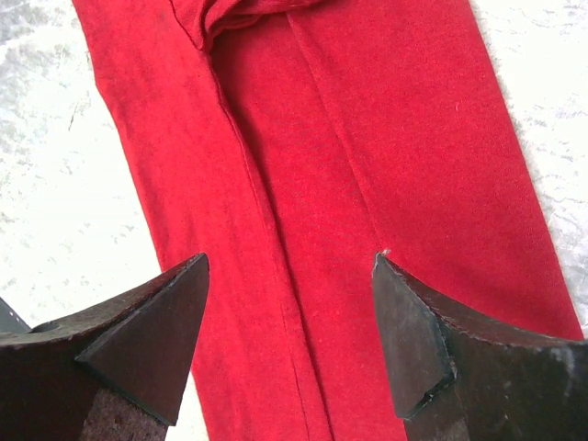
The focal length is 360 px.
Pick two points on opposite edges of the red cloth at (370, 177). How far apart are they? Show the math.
Real span ≈ 26.6 cm
Edge pixels: (156, 246), (513, 132)
Span in the image = sqrt((513 - 156)^2 + (246 - 132)^2) = 375 px
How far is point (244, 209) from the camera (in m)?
0.263
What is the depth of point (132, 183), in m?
0.309
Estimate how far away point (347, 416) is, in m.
0.259
